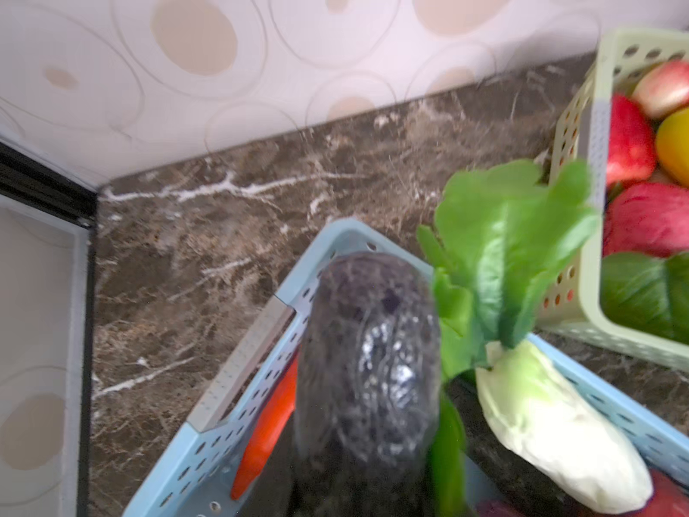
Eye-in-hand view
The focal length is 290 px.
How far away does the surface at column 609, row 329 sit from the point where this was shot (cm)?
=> 15.4 cm
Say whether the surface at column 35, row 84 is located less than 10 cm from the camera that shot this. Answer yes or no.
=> No
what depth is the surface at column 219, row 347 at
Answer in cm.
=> 25.6 cm
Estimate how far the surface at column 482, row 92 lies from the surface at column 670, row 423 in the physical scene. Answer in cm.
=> 30.4 cm
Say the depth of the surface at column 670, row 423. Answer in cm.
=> 20.5 cm
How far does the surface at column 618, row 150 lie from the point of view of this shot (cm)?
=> 20.5 cm
